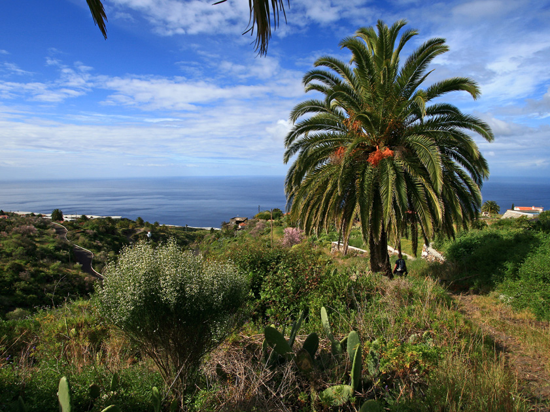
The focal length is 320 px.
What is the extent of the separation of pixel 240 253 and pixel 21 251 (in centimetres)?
2016

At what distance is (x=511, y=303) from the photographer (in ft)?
28.4

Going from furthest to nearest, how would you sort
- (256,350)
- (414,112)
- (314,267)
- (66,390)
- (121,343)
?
1. (414,112)
2. (314,267)
3. (121,343)
4. (256,350)
5. (66,390)

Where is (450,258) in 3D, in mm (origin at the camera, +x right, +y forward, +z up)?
(7404, 13533, -2200)

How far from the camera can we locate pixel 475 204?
9946 mm

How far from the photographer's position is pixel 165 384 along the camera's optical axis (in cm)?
464

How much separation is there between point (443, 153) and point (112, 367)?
10.3 metres

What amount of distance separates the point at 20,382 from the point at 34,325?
3509 mm

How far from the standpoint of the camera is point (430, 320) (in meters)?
5.92

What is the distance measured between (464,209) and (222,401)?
926 cm

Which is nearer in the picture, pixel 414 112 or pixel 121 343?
pixel 121 343

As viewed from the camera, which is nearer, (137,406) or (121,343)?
(137,406)

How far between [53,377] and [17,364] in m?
1.89

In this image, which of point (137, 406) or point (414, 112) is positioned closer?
point (137, 406)

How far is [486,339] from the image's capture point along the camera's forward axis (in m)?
6.21

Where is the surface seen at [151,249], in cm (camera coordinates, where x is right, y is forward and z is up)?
(-195, 500, -68)

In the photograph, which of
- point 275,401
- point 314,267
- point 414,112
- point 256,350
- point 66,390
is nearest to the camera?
point 66,390

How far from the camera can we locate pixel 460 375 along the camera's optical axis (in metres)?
4.15

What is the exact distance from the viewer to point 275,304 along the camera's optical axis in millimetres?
7701

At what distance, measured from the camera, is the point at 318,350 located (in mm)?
5162

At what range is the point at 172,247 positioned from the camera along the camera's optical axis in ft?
16.7

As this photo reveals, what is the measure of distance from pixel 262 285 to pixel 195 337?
352 cm

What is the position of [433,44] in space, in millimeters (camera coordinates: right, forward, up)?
(4557, 9199, 4653)
